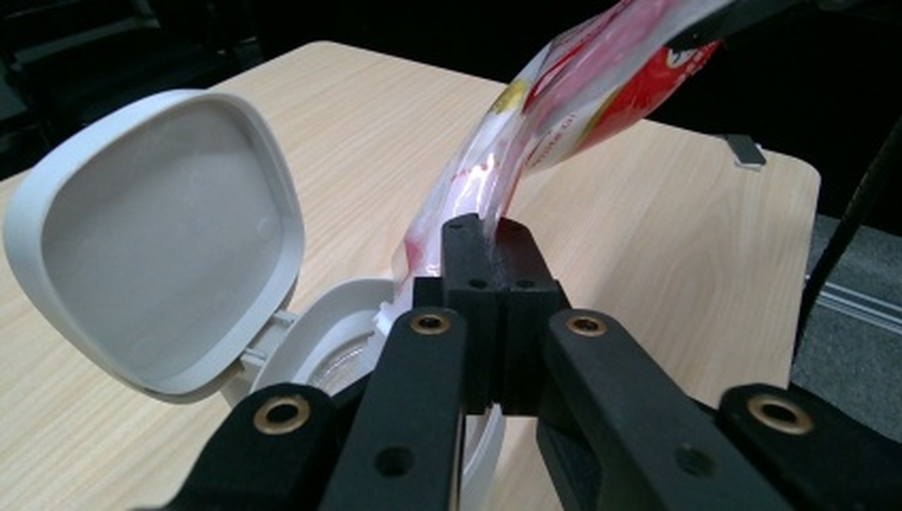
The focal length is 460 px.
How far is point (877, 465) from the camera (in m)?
0.051
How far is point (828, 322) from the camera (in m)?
1.057
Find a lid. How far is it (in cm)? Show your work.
Pixel: (154, 226)
Edge pixels: (72, 341), (257, 112)
Span in the image = sqrt((257 - 72)^2 + (341 - 112)^2) = 294 px
Real span: about 7.5 cm
Depth = focal length * real span / span in the image = 460 * 7.5 / 294 = 11.7 cm
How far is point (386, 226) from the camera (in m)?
0.348
